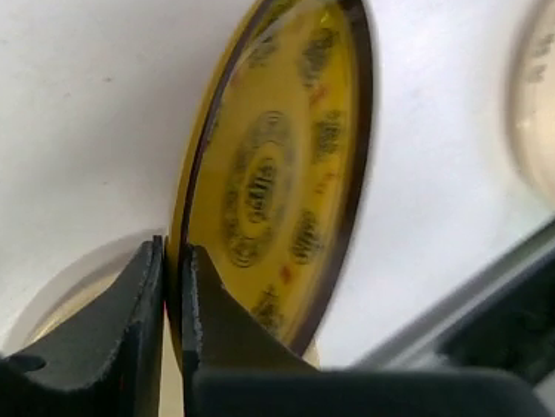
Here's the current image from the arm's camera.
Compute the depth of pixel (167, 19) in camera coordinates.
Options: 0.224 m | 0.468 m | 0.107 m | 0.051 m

0.224 m

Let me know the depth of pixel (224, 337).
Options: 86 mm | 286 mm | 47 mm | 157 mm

86 mm

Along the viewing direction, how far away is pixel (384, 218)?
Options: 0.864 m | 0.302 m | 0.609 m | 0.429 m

0.302 m

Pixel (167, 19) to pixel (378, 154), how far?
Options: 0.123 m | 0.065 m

0.123 m

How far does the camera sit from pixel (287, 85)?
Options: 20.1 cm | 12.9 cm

20.1 cm

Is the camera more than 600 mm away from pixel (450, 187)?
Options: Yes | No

No

